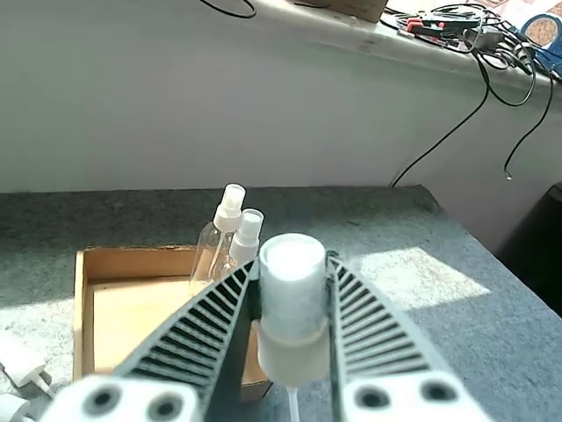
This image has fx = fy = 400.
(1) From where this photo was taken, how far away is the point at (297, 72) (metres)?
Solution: Approximately 0.510 metres.
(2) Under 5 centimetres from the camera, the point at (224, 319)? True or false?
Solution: False
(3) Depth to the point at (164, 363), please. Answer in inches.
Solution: I'd say 3.5 inches.
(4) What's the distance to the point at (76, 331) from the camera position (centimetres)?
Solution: Looks like 30.2 centimetres.
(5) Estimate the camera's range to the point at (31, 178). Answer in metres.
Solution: I'd say 0.450 metres.
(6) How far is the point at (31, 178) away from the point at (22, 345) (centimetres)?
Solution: I get 20.6 centimetres.
